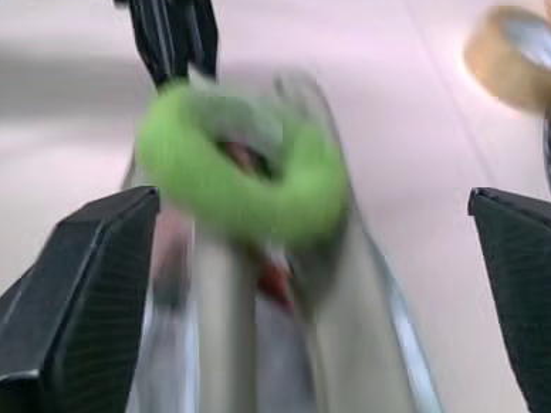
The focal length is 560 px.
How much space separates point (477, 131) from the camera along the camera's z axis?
1.554 feet

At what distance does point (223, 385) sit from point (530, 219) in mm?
85

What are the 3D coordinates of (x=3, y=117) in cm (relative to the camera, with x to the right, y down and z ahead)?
(-17.2, -5.6, 34.7)

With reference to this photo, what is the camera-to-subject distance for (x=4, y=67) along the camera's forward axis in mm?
364

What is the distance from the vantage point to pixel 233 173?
153 mm

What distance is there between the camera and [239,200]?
0.497 feet

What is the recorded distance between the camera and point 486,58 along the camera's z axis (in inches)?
19.92

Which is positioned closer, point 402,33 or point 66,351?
point 66,351

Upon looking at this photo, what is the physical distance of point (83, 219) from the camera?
7.9 cm

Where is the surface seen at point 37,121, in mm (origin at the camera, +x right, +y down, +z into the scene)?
(-152, -54, 351)

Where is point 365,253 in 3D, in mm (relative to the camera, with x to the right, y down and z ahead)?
(28, 14, 174)

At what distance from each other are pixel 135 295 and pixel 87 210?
0.01 m

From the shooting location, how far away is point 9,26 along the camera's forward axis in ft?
1.24

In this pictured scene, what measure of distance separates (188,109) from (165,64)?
7.1cm

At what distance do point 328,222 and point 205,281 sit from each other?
41 mm

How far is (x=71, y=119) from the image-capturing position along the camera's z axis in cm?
35.7

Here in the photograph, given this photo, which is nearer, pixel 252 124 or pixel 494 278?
pixel 494 278

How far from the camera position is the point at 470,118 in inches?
18.98

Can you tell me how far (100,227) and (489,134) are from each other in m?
0.45

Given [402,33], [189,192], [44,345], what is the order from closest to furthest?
1. [44,345]
2. [189,192]
3. [402,33]

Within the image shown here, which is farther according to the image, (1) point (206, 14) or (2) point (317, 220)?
(1) point (206, 14)

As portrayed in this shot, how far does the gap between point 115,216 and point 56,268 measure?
14 mm

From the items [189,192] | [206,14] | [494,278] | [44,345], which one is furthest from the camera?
[206,14]
